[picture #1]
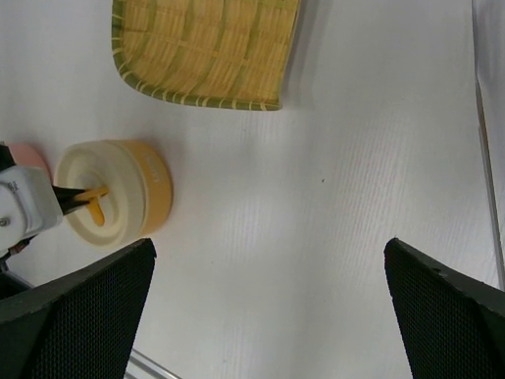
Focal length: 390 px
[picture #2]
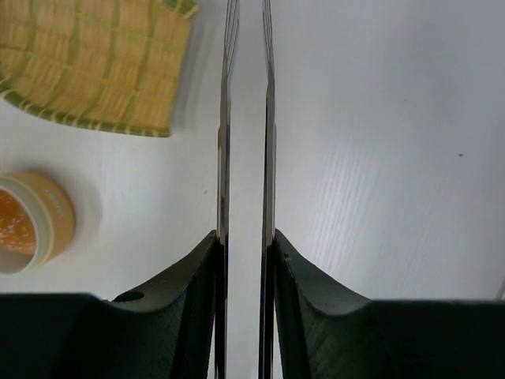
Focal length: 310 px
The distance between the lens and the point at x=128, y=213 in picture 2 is 36.8 centimetres.
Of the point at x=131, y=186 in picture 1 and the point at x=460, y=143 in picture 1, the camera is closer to the point at x=460, y=143 in picture 1.
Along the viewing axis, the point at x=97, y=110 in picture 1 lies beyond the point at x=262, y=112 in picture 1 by 12.6 centimetres.
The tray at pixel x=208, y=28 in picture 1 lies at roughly 37.3 centimetres from the camera.
